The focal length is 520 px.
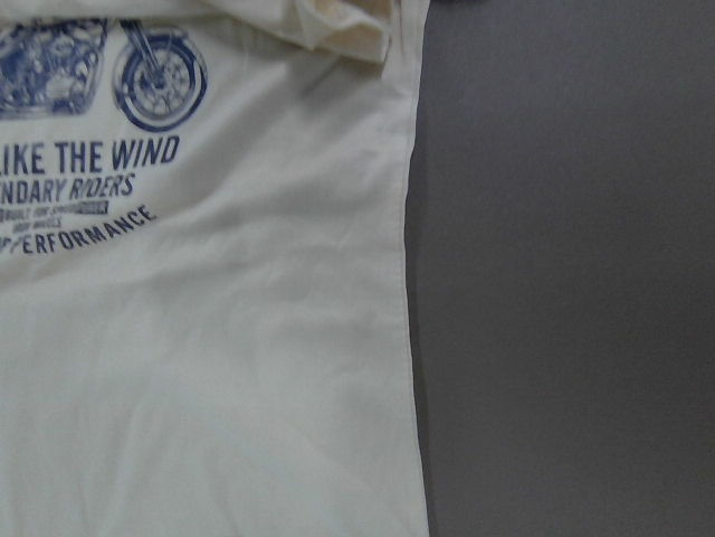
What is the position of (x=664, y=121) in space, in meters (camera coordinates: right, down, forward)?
(0.135, -0.064, 0.228)

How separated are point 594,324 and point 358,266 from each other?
11.1 centimetres

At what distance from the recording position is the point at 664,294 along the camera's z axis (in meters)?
0.23

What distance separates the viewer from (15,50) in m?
0.28

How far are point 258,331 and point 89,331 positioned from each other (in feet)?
0.29

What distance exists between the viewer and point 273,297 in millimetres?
254

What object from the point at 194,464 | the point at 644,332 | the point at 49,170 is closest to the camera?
the point at 644,332

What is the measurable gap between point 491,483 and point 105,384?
19.6cm

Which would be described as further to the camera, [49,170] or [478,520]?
[49,170]

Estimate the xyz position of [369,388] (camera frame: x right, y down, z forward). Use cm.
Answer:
(0.5, 5.7, 24.3)

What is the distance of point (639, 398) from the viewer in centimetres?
22.9

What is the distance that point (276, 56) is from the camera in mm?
255

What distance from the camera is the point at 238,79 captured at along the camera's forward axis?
0.846 ft

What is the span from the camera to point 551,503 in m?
0.23

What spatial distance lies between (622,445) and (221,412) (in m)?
0.19

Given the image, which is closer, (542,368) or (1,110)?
(542,368)

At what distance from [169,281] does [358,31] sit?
150mm

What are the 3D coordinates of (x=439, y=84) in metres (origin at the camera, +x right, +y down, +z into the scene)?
(0.038, -0.086, 0.244)

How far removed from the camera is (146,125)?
26.6cm

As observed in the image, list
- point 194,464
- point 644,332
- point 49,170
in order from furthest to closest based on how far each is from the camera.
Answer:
point 49,170
point 194,464
point 644,332

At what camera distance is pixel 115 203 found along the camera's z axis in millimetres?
263

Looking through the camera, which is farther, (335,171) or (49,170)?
(49,170)

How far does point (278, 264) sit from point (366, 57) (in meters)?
0.10
